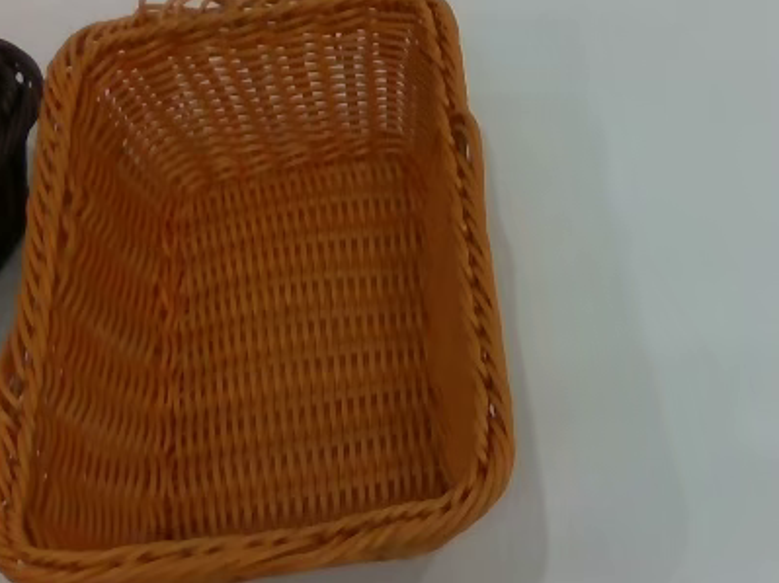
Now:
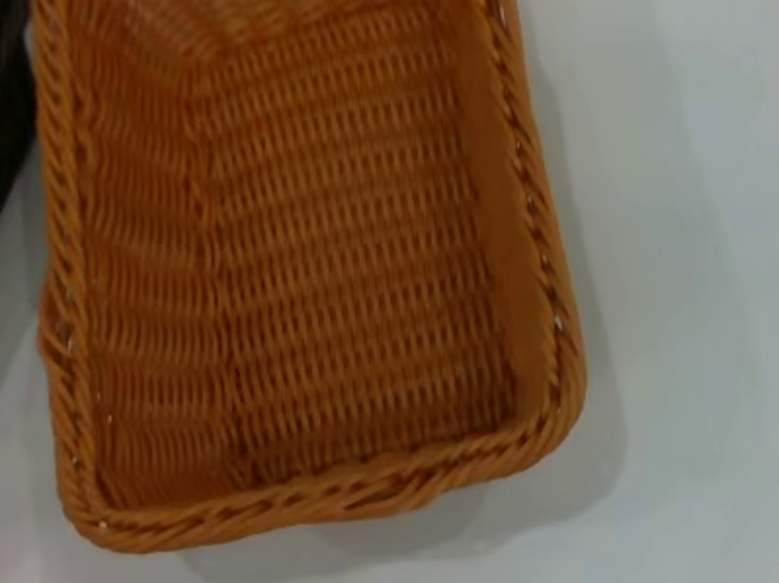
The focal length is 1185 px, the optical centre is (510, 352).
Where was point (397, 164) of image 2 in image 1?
[357, 290]
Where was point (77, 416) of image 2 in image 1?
[15, 462]
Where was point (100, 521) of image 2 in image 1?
[18, 558]
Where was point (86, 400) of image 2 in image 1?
[27, 450]
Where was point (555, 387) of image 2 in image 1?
[483, 463]
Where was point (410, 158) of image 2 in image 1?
[370, 286]
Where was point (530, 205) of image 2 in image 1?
[476, 307]
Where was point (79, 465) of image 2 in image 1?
[8, 506]
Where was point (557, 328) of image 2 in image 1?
[490, 414]
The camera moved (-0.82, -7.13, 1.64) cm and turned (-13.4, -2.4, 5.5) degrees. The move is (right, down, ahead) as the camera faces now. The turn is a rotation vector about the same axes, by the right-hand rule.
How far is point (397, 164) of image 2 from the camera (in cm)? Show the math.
In image 1: (357, 290)
Lens distortion: small
Corrected for the turn = (357, 290) rotated by (13.4, 2.4, -5.5) degrees = (383, 18)
Shift in y = 18 − 164 = -146 px
Pixels from centre = 18 − 352 = -334 px
Depth = (focal length × move down − pixels from centre × move ahead) ÷ shift = (1185 × (-7.13) − (-334) × 1.64) ÷ (-146) = (-8449.05 − (-547.76)) ÷ (-146) = -7901.29 ÷ (-146) = 54.1 cm
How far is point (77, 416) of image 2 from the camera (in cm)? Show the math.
In image 1: (15, 462)
Lens distortion: small
Corrected for the turn = (15, 462) rotated by (13.4, 2.4, -5.5) degrees = (71, 228)
Shift in y = 228 − 416 = -188 px
Pixels from centre = 228 − 352 = -124 px
Depth = (focal length × move down − pixels from centre × move ahead) ÷ shift = (1185 × (-7.13) − (-124) × 1.64) ÷ (-188) = (-8449.05 − (-203.36)) ÷ (-188) = -8245.69 ÷ (-188) = 43.9 cm
